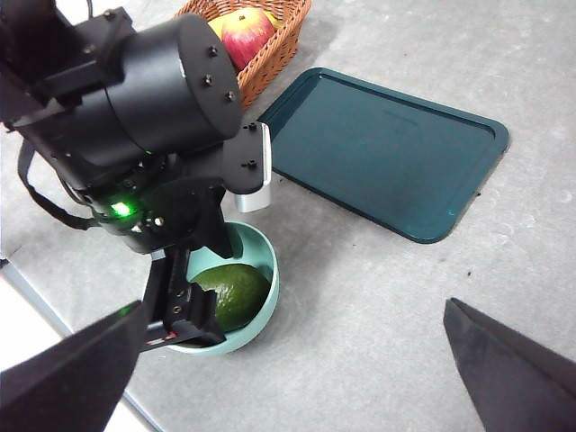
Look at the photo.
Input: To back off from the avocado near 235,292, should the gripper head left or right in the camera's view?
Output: Right
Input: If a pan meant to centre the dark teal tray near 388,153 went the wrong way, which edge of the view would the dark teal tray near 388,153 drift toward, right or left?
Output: Right
